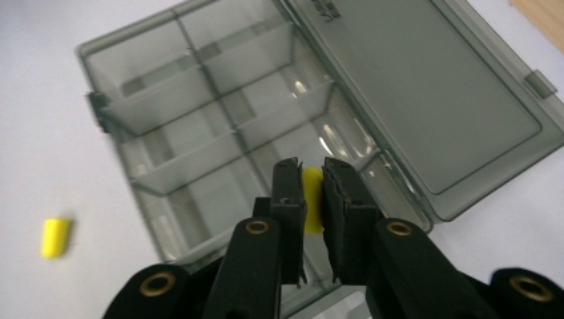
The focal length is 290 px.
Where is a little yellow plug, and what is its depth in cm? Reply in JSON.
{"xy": [57, 225], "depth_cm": 17.9}
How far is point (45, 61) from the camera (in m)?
0.23
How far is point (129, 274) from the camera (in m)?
0.18
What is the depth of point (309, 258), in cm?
17.8
